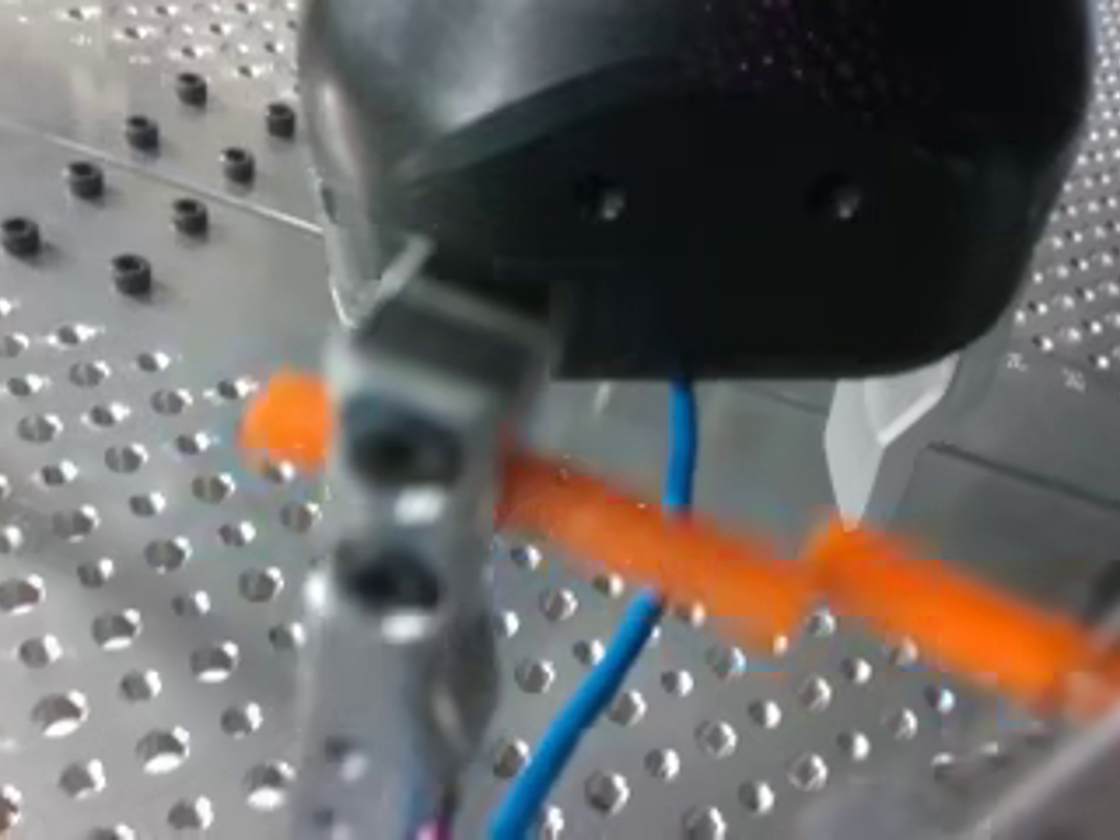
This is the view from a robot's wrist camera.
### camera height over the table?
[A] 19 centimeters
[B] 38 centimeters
[A] 19 centimeters

